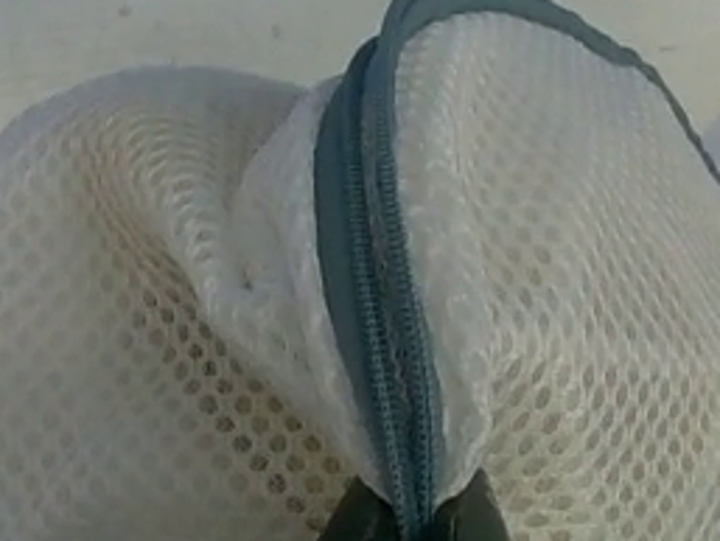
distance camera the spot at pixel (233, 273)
Around 14.1cm

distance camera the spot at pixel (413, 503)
Around 12.0cm

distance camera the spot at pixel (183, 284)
Around 15.3cm

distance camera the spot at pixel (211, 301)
Around 14.0cm

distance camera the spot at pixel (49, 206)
Around 16.4cm

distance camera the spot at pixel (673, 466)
Around 15.4cm

